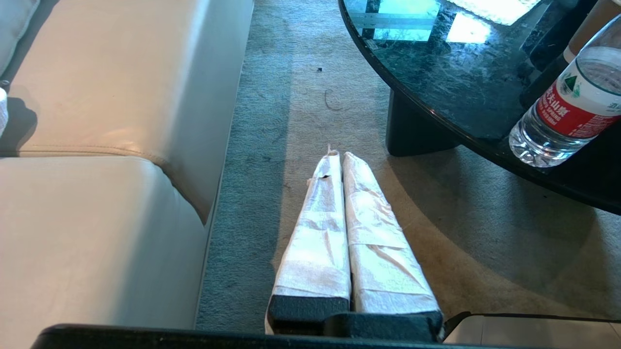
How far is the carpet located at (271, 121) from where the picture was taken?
98.9 cm from the camera.
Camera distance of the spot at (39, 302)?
I'd estimate 30.3 cm.
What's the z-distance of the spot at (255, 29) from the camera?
Estimated at 122.3 cm.
